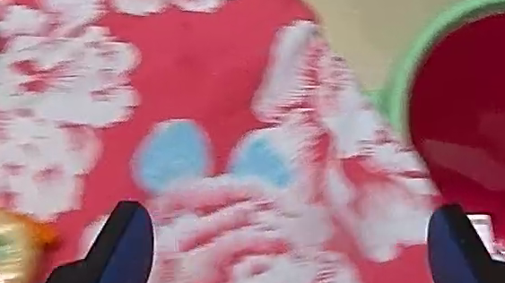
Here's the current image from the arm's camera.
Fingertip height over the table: 81 millimetres
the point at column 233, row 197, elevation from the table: 0 millimetres
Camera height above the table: 200 millimetres
